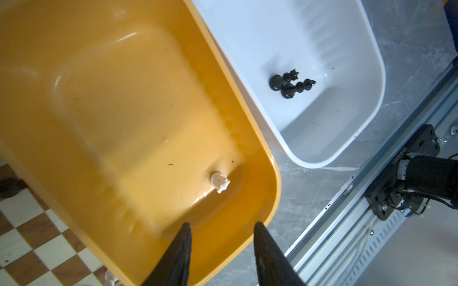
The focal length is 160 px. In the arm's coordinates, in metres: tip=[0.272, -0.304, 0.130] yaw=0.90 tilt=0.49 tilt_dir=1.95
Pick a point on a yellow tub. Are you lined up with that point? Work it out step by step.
Yellow tub: at (126, 116)
Spot straight below the gripper: (198, 179)
Gap right in the image ≈ -0.079 m
Gap up in the image ≈ 0.072 m
Image right, in the arm's axes = (cos(yaw), sin(yaw)) = (cos(0.90), sin(0.90)) = (0.622, 0.783)
Image up, in the arm's axes = (-sin(yaw), cos(yaw)) = (-0.783, 0.622)
Move = gap right * image right + gap up * image up = -0.079 * (0.622, 0.783) + 0.072 * (-0.783, 0.622) = (-0.106, -0.017) m
New position = tip + move = (0.272, -0.304) + (-0.106, -0.017) = (0.166, -0.321) m
Distance to move = sqrt((-0.106)^2 + (-0.017)^2) = 0.107 m
Lined up (within 0.02 m)? 0.107 >= 0.02, so no
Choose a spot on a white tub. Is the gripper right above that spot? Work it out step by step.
White tub: at (274, 37)
Spot straight below the gripper: (198, 179)
Gap right in the image ≈ 0.104 m
Gap up in the image ≈ 0.177 m
Image right, in the arm's axes = (cos(yaw), sin(yaw)) = (cos(0.90), sin(0.90)) = (0.622, 0.783)
Image up, in the arm's axes = (-sin(yaw), cos(yaw)) = (-0.783, 0.622)
Move = gap right * image right + gap up * image up = 0.104 * (0.622, 0.783) + 0.177 * (-0.783, 0.622) = (-0.074, 0.192) m
New position = tip + move = (0.272, -0.304) + (-0.074, 0.192) = (0.198, -0.112) m
Distance to move = sqrt((-0.074)^2 + 0.192^2) = 0.206 m
Lined up (within 0.02 m)? 0.206 >= 0.02, so no
